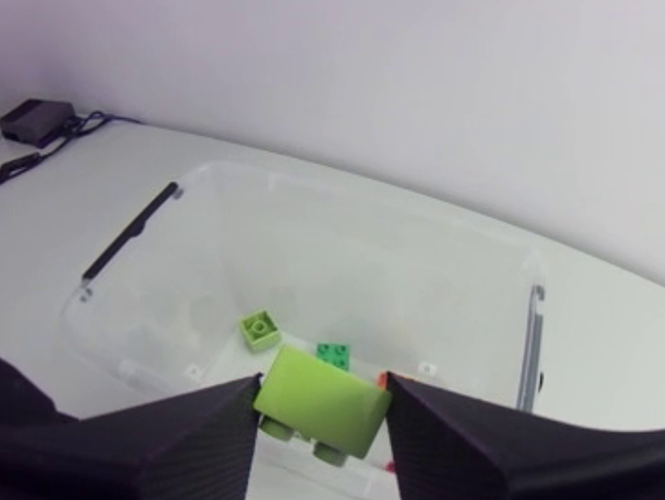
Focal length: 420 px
Estimate the lime green brick's real width, not how big it looks in the image. Reply in plain English.
Answer: A gripper closing on the lime green brick needs an opening of about 1.9 cm.
What is the maximum extent of the lime green brick? Reply in plain English.
Answer: In the real world, the longest dimension of the lime green brick is about 3.0 cm.
Could you estimate how far the lime green brick is from the camera? Reply in plain English.
Answer: Along the camera's viewing axis, the lime green brick is 9.5 cm out.
